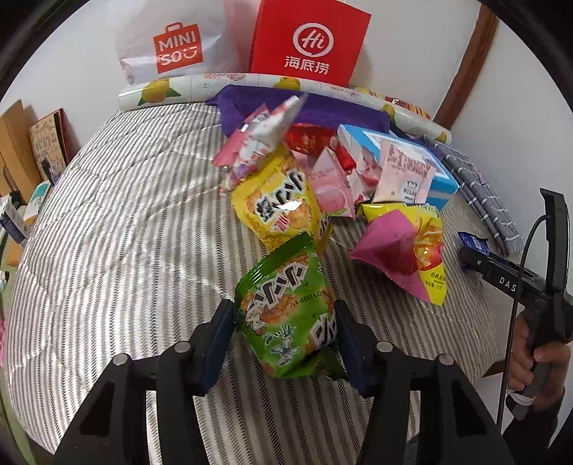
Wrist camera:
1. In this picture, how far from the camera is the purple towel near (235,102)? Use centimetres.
25.9 cm.
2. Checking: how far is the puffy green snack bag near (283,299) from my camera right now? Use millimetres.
101 mm.
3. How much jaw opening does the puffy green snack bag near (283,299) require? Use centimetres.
4.7 cm.
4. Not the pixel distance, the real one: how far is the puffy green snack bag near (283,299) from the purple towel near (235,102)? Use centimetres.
28.9 cm.
